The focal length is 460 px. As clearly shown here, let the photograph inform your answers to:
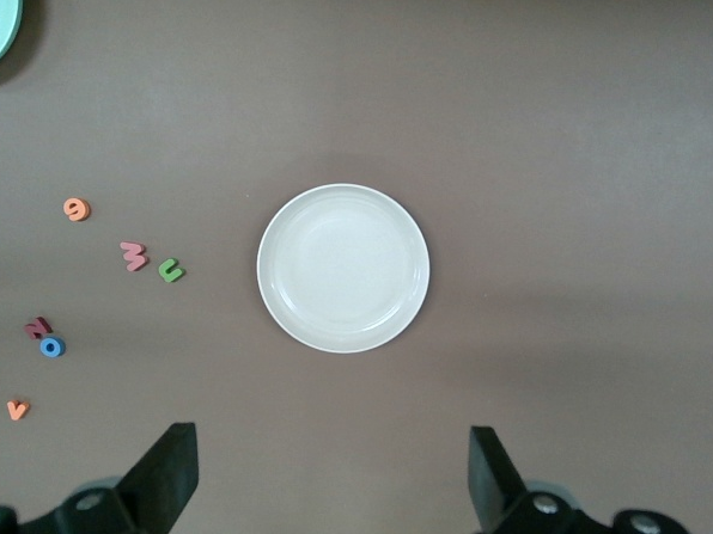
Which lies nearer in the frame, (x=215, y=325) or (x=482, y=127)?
(x=482, y=127)

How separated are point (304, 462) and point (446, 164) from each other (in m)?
0.42

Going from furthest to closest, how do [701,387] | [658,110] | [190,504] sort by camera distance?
[190,504] → [701,387] → [658,110]

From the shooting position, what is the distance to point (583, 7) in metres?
0.50

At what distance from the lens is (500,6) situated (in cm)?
49.9

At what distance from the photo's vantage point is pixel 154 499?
12.1cm

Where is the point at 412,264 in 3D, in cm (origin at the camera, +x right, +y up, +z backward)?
(6.5, 0.3, -54.0)

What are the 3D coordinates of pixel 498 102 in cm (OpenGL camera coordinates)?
(16.0, 18.6, -51.6)

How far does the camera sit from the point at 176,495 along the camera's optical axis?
0.14 metres

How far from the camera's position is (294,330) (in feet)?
1.83

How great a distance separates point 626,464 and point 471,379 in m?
0.23

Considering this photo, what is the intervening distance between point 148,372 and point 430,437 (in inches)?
14.49

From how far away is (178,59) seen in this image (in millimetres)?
524

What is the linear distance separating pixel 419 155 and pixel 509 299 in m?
0.20

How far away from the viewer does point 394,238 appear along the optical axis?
1.765ft

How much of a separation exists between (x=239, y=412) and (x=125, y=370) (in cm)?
15.5

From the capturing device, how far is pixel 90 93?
534 millimetres

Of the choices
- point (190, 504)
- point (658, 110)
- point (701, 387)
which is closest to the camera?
point (658, 110)

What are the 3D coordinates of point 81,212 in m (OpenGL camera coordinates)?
(-0.325, 0.065, -0.553)

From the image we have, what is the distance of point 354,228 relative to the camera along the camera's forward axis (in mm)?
540

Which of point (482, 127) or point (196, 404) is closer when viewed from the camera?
point (482, 127)

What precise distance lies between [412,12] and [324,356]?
0.41 m
